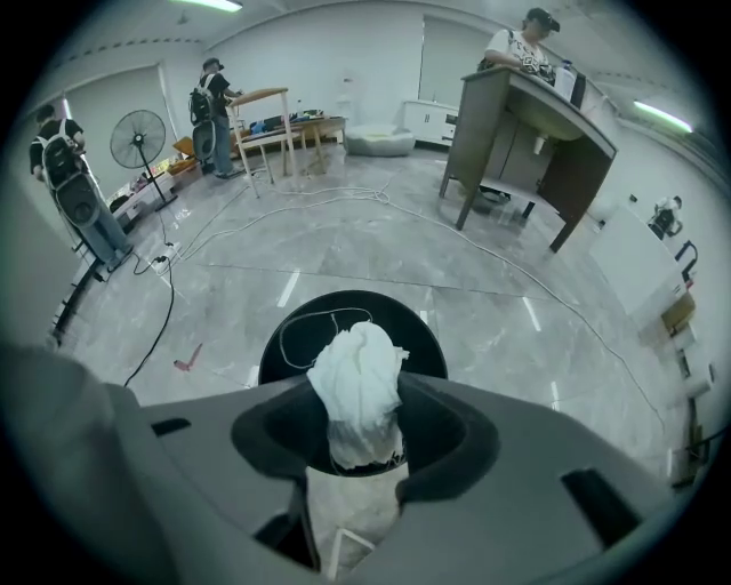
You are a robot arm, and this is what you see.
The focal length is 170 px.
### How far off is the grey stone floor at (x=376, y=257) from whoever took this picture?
25.1 inches

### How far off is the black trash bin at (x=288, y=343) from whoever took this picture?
9.2 inches

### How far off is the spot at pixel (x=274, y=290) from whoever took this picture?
21.3 inches

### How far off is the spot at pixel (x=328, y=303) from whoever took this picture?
9.7 inches

